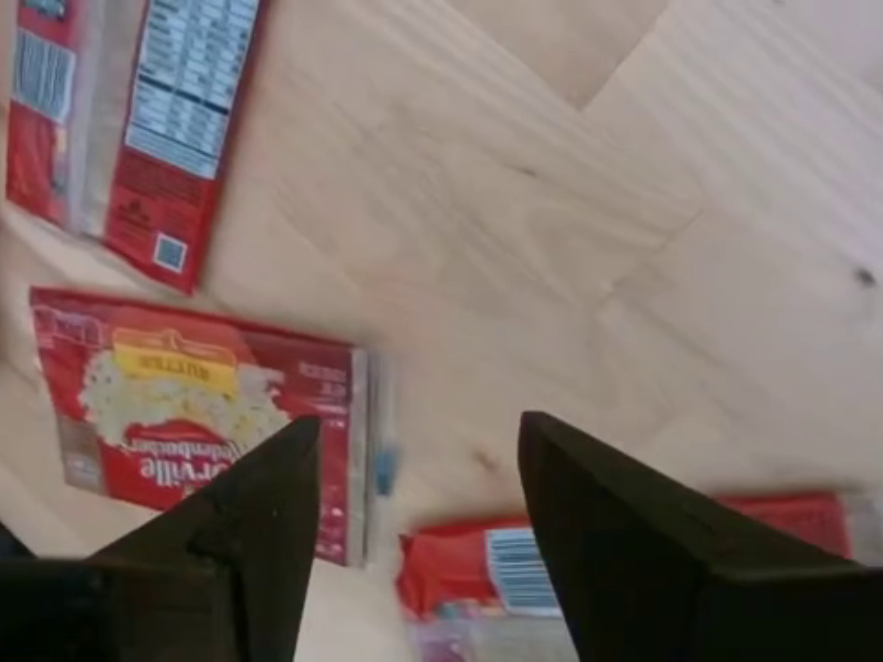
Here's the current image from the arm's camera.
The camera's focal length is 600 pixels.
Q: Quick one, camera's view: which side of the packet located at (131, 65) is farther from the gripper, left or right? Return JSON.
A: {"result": "left"}
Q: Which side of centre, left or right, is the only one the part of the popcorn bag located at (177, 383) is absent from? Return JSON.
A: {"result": "right"}
